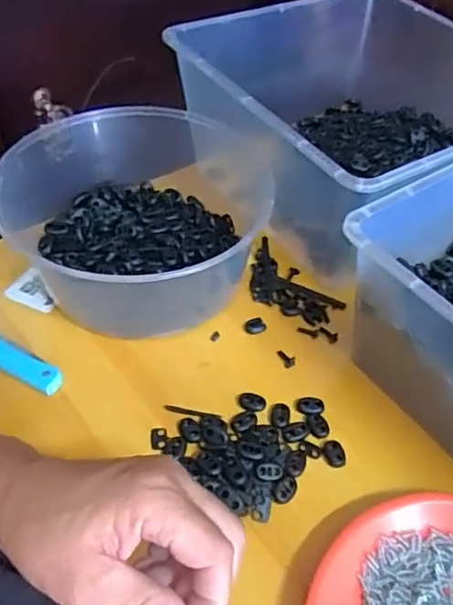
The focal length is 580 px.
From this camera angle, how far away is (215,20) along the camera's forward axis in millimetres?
613

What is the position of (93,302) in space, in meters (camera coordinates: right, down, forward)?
(-0.117, 0.001, 0.522)

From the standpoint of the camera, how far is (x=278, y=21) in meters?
0.644

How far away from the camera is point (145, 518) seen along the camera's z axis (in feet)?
0.876

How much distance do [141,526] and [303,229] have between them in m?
0.389

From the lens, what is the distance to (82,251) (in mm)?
534

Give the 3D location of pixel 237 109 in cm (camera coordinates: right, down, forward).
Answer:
(1.0, -16.8, 51.8)

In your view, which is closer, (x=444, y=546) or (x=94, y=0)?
(x=444, y=546)

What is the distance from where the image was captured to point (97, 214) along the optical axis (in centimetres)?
57.5

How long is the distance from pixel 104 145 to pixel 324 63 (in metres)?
0.278

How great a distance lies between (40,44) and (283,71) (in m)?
0.259

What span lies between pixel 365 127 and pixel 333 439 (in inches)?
16.30

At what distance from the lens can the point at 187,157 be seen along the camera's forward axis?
29.05 inches

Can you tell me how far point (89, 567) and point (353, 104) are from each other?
66.0cm

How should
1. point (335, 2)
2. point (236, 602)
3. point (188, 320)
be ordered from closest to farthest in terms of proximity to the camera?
point (236, 602)
point (188, 320)
point (335, 2)

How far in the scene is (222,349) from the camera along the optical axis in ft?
1.643

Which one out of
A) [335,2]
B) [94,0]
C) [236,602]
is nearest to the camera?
[236,602]

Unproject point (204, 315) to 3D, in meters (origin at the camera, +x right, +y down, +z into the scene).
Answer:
(-0.018, 0.012, 0.522)

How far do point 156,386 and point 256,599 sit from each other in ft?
0.595

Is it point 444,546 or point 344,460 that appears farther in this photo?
point 344,460

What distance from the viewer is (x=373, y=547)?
1.209 ft

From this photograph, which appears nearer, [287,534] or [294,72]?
[287,534]

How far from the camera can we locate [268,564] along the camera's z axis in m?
0.379
